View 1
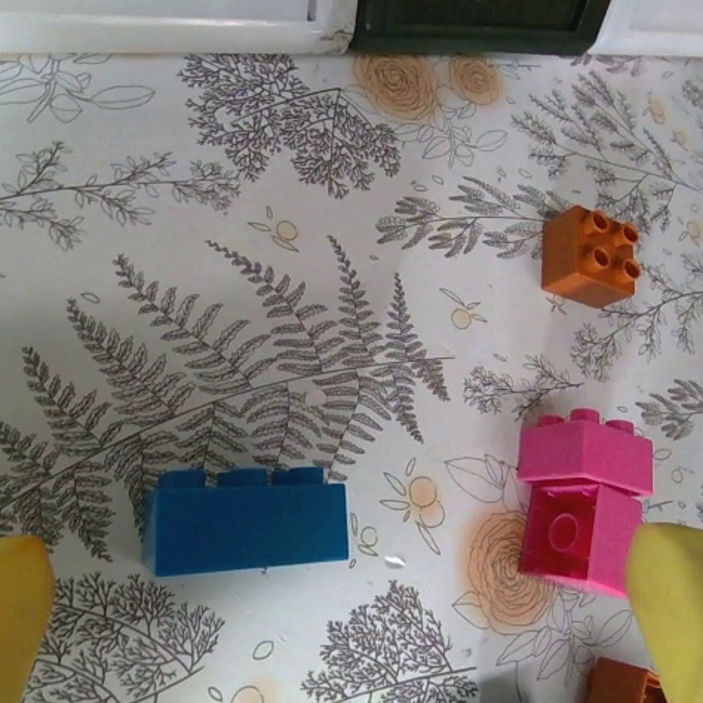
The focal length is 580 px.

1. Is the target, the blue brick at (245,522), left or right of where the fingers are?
left
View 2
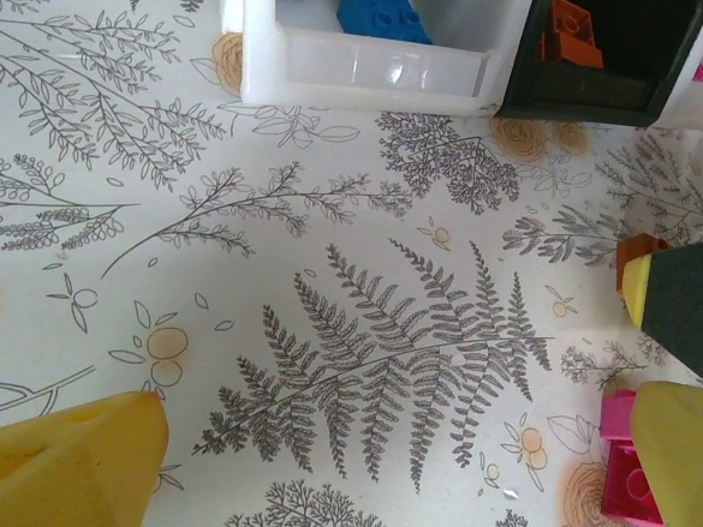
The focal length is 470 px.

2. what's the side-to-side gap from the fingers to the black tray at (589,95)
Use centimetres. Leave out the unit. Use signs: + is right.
10.4
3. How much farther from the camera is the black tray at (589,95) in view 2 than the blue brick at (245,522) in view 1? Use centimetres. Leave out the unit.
10.9
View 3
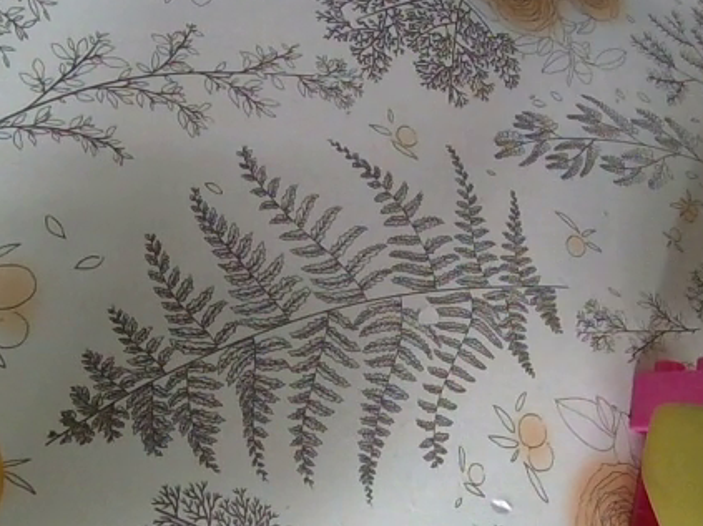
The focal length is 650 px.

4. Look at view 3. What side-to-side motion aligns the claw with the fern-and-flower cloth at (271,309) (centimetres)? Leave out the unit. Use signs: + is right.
-1.2
